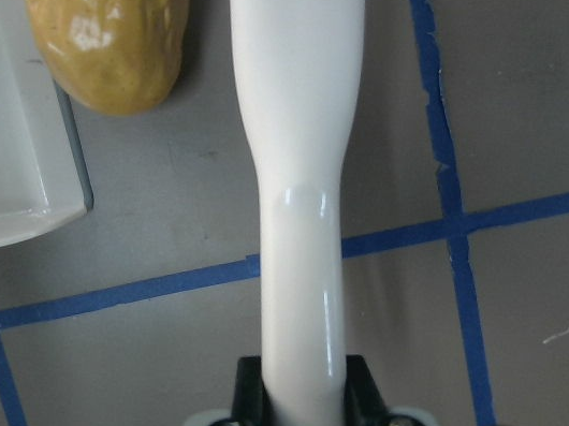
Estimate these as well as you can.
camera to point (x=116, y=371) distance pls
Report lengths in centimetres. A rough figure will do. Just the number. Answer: 25
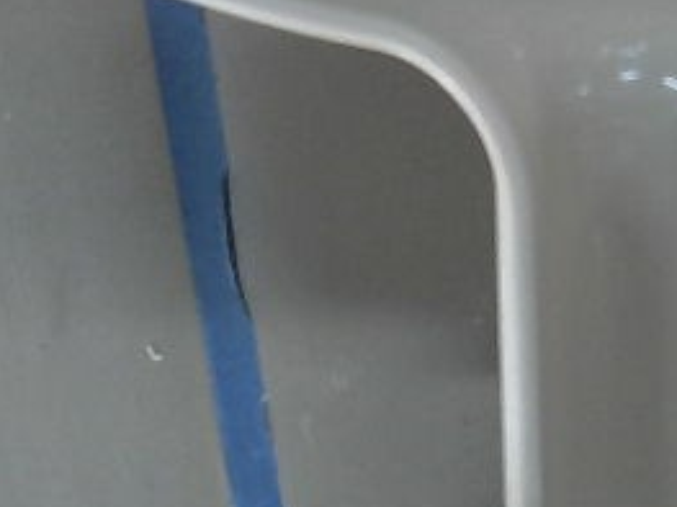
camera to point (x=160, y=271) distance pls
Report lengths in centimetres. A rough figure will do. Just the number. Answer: 23
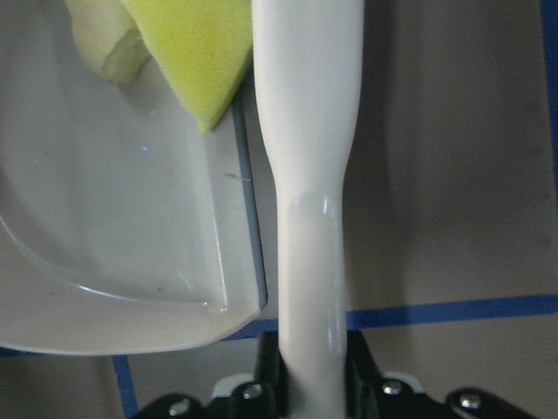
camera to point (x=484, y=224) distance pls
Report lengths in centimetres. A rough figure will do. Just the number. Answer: 19
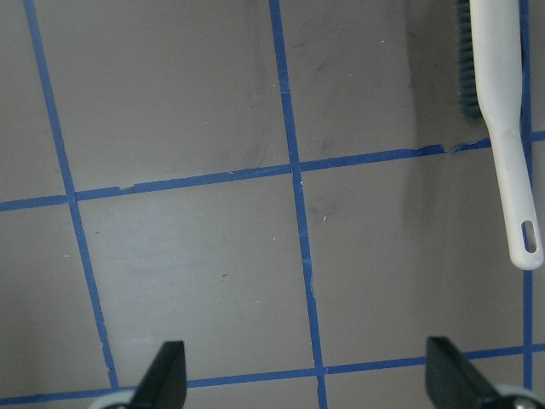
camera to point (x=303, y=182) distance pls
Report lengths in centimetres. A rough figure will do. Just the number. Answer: 41
